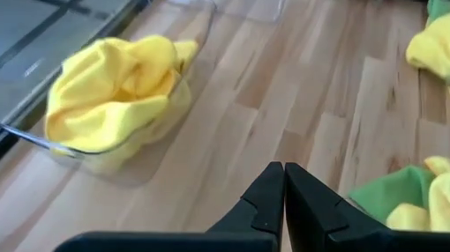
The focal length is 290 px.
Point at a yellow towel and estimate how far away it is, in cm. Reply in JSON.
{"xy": [113, 110], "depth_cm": 28.1}
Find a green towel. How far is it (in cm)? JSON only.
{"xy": [401, 187], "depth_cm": 34.3}
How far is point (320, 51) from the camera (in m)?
0.490
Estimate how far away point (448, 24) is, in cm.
45.6
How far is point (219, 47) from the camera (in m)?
0.484
